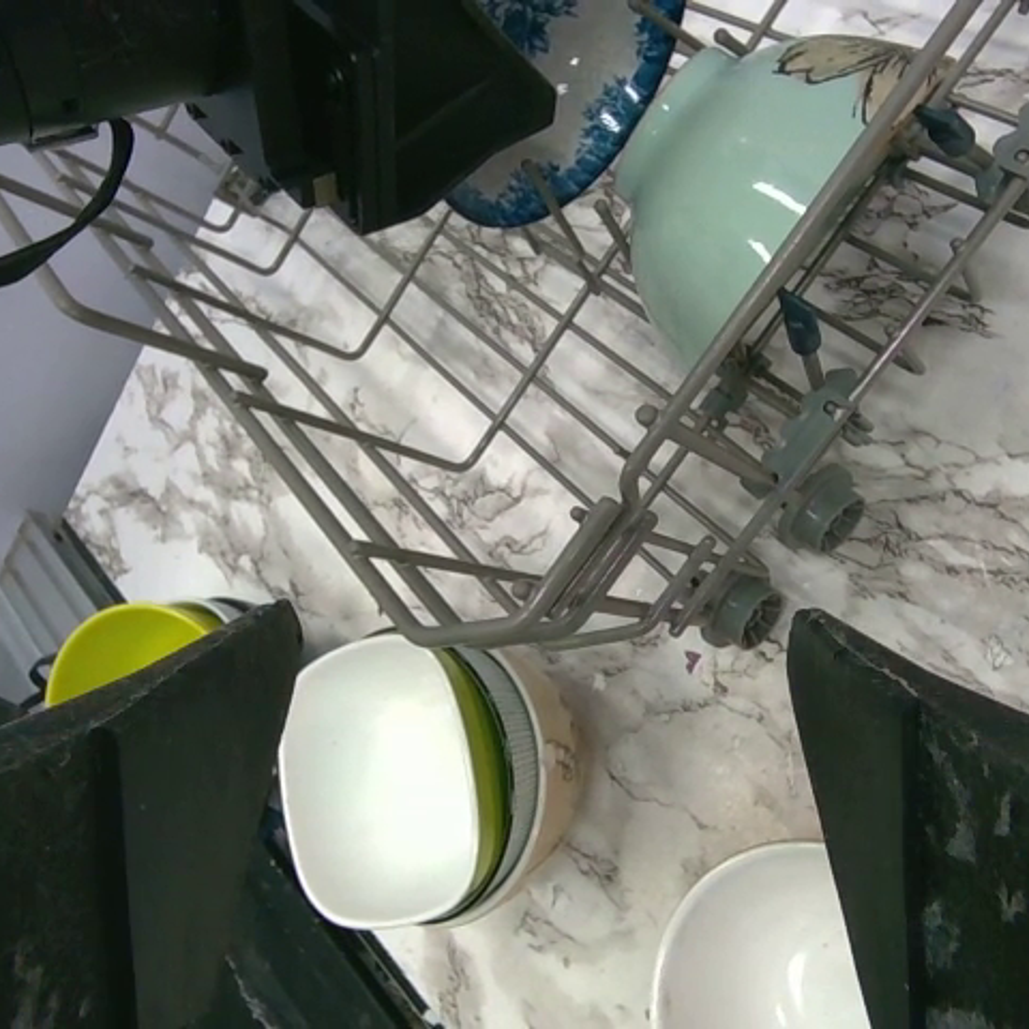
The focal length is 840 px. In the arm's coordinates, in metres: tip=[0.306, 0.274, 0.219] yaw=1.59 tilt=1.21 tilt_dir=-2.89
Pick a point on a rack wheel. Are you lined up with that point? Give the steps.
Rack wheel: pixel (824, 515)
Where the gripper would land, going straight down: (850, 694)
Error right in the image ≈ 0.006 m (as if seen from straight overhead; perspective puts the point's pixel left of the landing spot)
Error up in the image ≈ 0.061 m
Image right, in the arm's axes = (cos(yaw), sin(yaw)) = (cos(1.59), sin(1.59)) = (-0.019, 1.000)
Image up, in the arm's axes = (-sin(yaw), cos(yaw)) = (-1.000, -0.019)
Move = error right · image right + error up · image up = 0.006 · (-0.019, 1.000) + 0.061 · (-1.000, -0.019) = (-0.061, 0.005) m
Goal = tip + move = (0.306, 0.274) + (-0.061, 0.005) = (0.245, 0.279) m
Length of the move = √((-0.061)² + 0.005²) = 0.061 m
Lined up (within 0.02 m)? 0.061 ≥ 0.02, so no
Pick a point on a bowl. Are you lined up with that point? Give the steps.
Bowl: pixel (757, 942)
Where the gripper would land, going straight down: (850, 694)
Error right in the image ≈ -0.038 m
Error up in the image ≈ -0.086 m
Image right, in the arm's axes = (cos(yaw), sin(yaw)) = (cos(1.59), sin(1.59)) = (-0.019, 1.000)
Image up, in the arm's axes = (-sin(yaw), cos(yaw)) = (-1.000, -0.019)
Move = error right · image right + error up · image up = -0.038 · (-0.019, 1.000) + (-0.086) · (-1.000, -0.019) = (0.087, -0.036) m
Goal = tip + move = (0.306, 0.274) + (0.087, -0.036) = (0.393, 0.238) m
Length of the move = √(0.087² + (-0.036)²) = 0.094 m
Lined up (within 0.02 m)? 0.094 ≥ 0.02, so no
